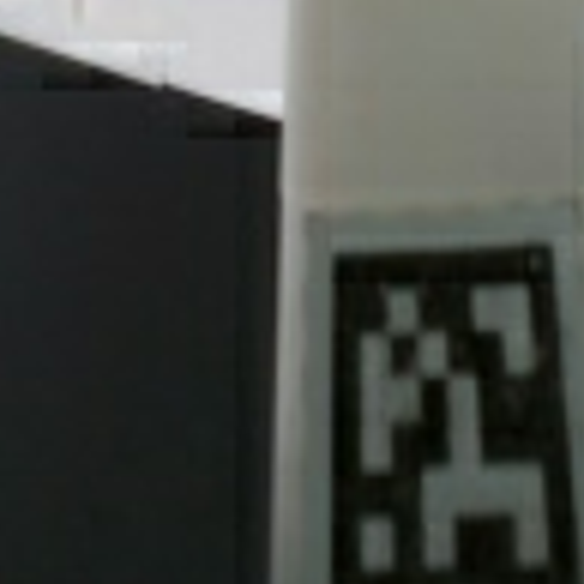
Hey, which is nearer the camera, the spot at (x=243, y=532) or the spot at (x=255, y=15)?
Answer: the spot at (x=255, y=15)
What's the range from the camera to the spot at (x=117, y=21) (mm)? No need to be exact. Write numbers in words.
Answer: one hundred eighty millimetres
Please tell me the depth of the spot at (x=93, y=550) as seen from the camera. Give it in mm. No need to be exact. Write numbers in words.
Answer: two hundred eighty-seven millimetres
If I'm looking through this camera, how far away is the spot at (x=45, y=69) (mm)? No need to be exact. Write numbers in words.
Answer: two hundred twenty-three millimetres
Is the spot at (x=15, y=273) or the spot at (x=51, y=556) the nearer one?
Answer: the spot at (x=15, y=273)
Distance of the spot at (x=243, y=532) relative to the spot at (x=45, y=69) (mm)? No need to be exact. Write numbers in words.
Answer: ninety-six millimetres
Judging from the image, how far is the spot at (x=51, y=556) from the spot at (x=93, y=550) (mm)? No need to be exact. Write numbers in words.
Answer: thirteen millimetres
